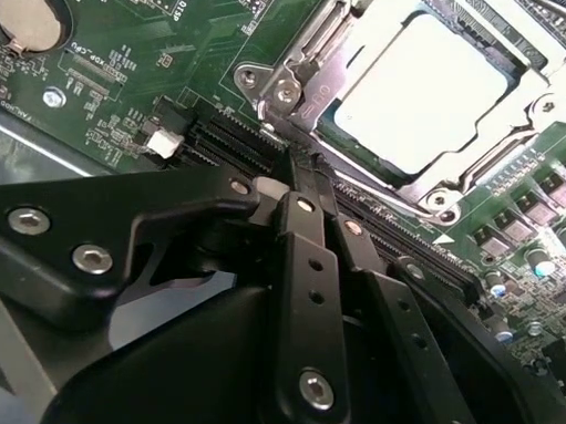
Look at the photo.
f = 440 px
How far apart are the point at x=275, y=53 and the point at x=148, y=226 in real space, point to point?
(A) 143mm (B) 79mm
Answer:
B
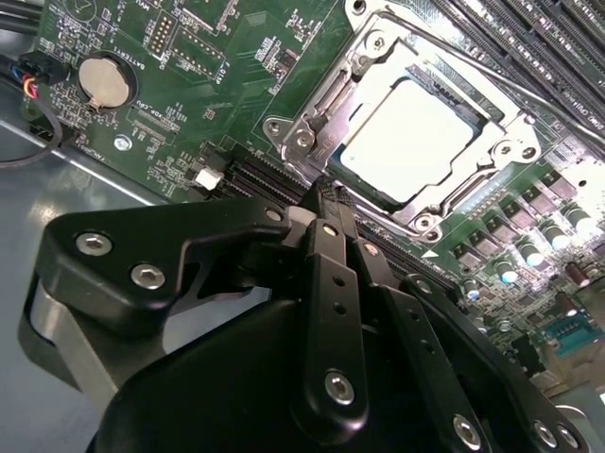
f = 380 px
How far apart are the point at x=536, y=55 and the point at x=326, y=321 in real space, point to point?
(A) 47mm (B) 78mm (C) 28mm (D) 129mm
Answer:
D
